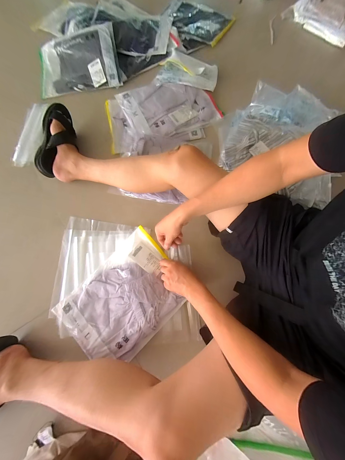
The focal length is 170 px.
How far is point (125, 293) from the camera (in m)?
0.532
